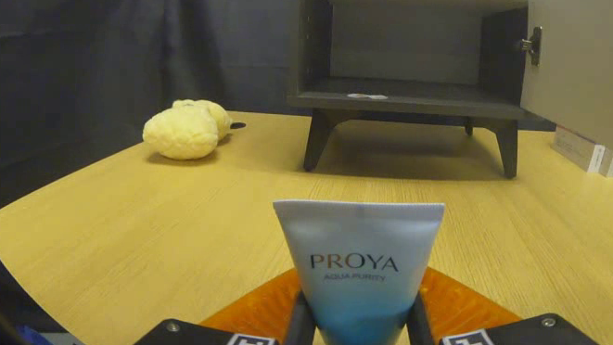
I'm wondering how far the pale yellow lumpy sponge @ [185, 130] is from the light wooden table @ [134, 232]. roughly 9.1 in
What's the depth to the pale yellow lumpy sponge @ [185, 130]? roughly 18.2 in
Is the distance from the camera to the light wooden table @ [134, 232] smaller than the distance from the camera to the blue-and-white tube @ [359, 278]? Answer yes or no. no
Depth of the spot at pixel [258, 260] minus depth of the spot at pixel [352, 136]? roughly -14.5 in
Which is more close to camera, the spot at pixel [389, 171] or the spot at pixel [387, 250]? the spot at pixel [387, 250]
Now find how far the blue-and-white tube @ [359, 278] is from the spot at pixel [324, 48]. roughly 20.1 in
